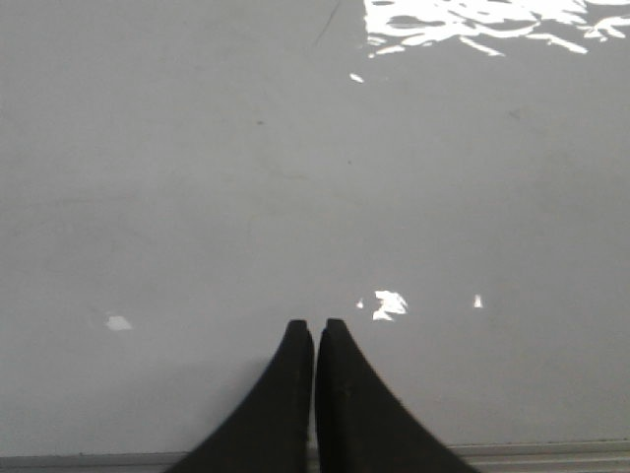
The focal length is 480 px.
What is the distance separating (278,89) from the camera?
16.4 cm

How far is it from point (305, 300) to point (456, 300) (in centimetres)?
4.8

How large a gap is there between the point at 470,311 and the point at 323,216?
55 millimetres

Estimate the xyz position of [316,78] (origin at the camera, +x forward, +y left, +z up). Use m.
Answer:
(0.163, 0.000, 0.046)

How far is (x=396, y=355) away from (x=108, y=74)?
135mm

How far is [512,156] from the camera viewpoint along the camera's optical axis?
0.519 feet

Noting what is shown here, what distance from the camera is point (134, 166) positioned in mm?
165

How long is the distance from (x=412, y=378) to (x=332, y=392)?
80 mm

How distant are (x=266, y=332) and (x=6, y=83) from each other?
12.5cm

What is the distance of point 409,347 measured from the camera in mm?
155

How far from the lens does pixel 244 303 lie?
15.9 cm

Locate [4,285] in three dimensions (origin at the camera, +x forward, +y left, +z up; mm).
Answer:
(164, 104, -23)

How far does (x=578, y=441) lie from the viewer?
148 millimetres

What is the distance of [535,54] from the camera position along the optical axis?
0.540ft

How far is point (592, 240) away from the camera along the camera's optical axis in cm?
15.3

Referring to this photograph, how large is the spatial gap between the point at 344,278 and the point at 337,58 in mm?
73

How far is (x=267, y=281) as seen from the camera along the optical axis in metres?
0.159

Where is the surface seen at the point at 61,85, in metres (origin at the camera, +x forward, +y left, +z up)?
(0.169, 0.088, 0.045)
